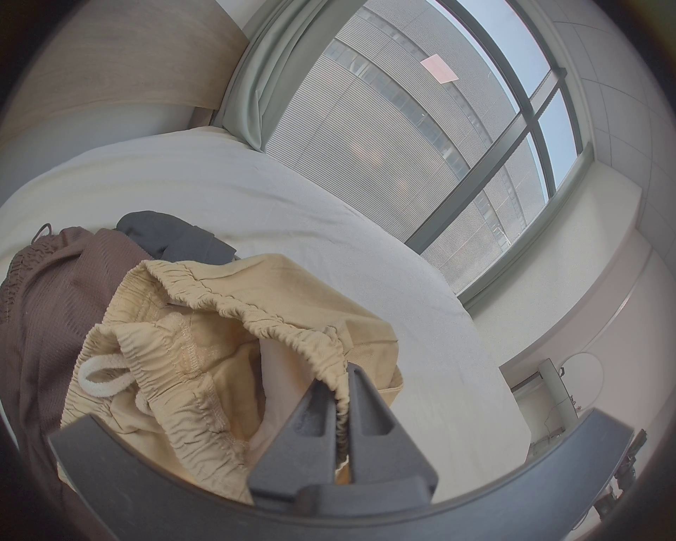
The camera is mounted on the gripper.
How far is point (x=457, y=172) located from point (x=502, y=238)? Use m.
0.907 m
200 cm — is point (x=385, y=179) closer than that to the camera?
Yes
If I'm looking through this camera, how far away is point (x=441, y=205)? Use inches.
50.3 in
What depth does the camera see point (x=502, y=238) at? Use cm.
142.1 cm
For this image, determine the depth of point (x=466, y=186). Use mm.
1128 mm
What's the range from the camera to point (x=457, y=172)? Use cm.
112.2 cm
